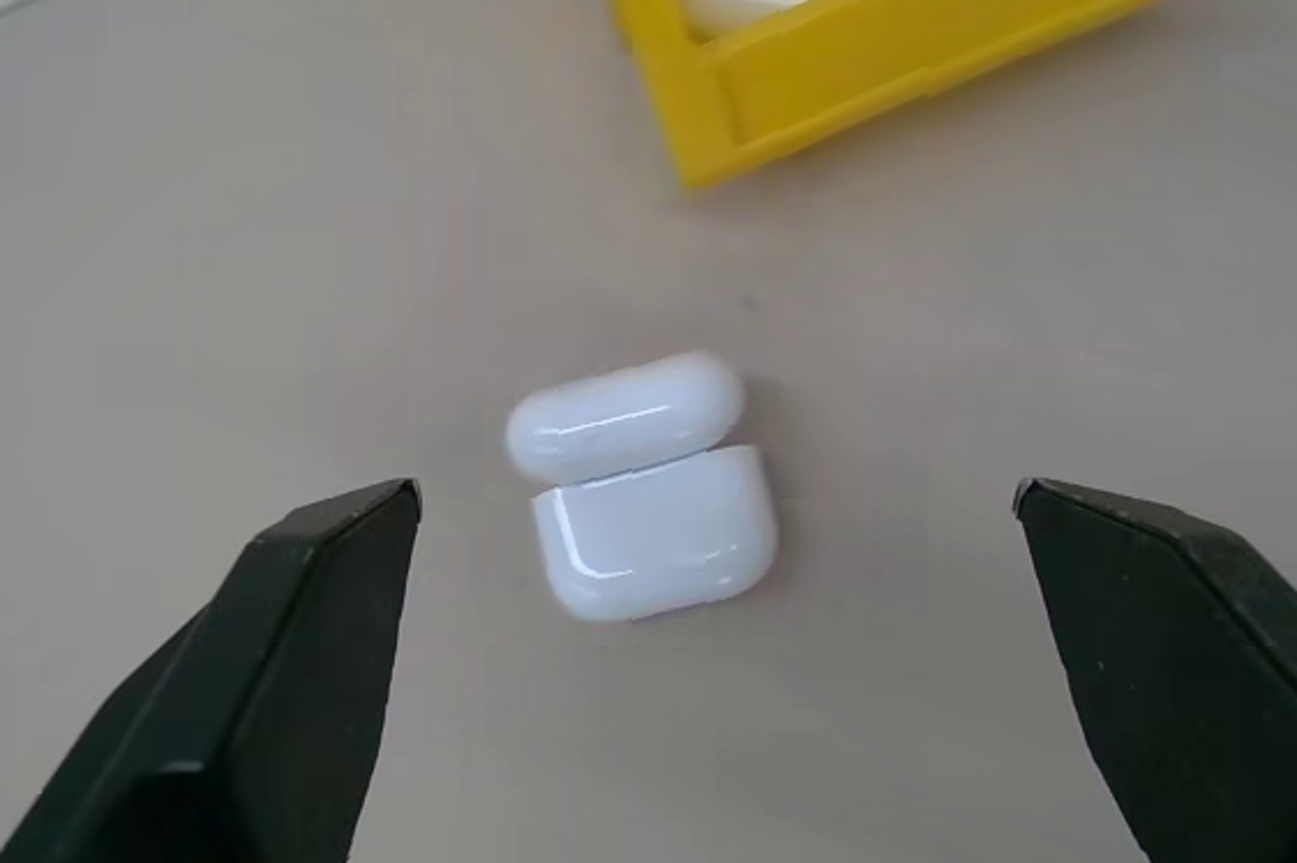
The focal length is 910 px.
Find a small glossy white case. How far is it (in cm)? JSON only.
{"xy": [656, 520], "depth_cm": 19.4}
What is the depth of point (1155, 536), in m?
0.078
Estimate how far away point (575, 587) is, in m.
0.193
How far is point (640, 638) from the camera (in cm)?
20.1
